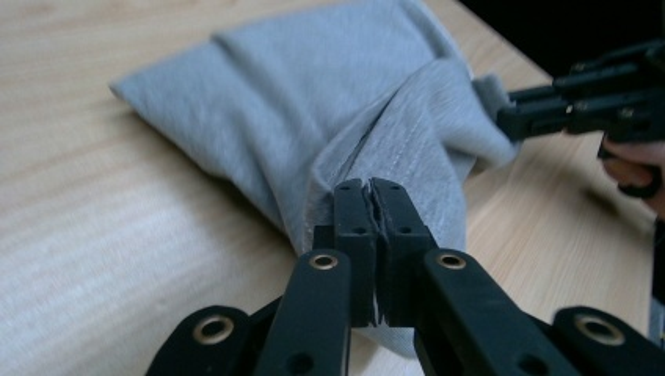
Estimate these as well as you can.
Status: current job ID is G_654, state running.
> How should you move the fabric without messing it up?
Grip it firmly by an edge and move slowly.
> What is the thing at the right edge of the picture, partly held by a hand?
It's another black gripper, much like mine.
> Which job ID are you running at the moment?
I'm running job G_654.
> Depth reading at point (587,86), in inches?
9.1
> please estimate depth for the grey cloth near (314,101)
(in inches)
7.1
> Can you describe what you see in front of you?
A piece of grey fabric lies partly folded on a light wooden surface. My black gripper jaws are closed together over its near part, and a second black gripper reaches in from the right with part of a hand visible. The top right corner of the view is dark.
